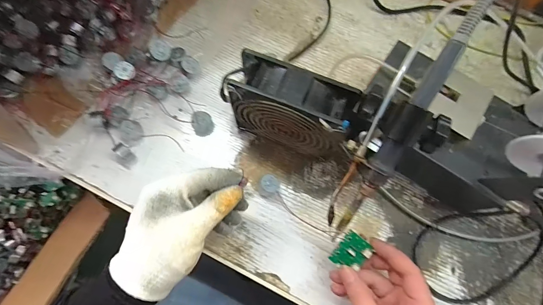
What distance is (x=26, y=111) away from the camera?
34.5cm

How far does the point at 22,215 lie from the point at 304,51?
51.6cm

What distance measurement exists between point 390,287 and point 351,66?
28.1 cm

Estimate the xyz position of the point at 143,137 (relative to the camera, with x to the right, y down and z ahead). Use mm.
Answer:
(-160, -19, 353)

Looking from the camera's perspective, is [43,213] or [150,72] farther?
[43,213]

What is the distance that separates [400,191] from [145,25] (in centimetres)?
40.5

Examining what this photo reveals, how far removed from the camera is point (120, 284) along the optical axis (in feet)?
0.735

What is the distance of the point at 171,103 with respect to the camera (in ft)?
1.212

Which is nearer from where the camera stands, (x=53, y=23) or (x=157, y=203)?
(x=157, y=203)

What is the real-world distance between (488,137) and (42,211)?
2.139 feet

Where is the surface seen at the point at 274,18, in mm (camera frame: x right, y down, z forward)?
(5, -200, 419)

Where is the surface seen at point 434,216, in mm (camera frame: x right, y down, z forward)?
(199, 78, 345)

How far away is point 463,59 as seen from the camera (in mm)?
411

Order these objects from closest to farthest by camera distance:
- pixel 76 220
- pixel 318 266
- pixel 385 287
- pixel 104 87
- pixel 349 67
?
pixel 385 287 < pixel 318 266 < pixel 104 87 < pixel 349 67 < pixel 76 220

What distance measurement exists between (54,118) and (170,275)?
26.7cm

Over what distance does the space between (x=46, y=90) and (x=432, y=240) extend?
0.511 metres

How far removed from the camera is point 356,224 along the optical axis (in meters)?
0.341

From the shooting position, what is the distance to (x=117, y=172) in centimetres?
34.4

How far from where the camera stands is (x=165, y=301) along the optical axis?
1.327ft

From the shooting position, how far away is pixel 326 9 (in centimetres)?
42.3

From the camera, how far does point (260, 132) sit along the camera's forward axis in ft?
1.103

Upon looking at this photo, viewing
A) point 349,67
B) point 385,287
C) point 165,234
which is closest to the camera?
point 165,234

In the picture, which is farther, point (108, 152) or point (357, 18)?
point (357, 18)
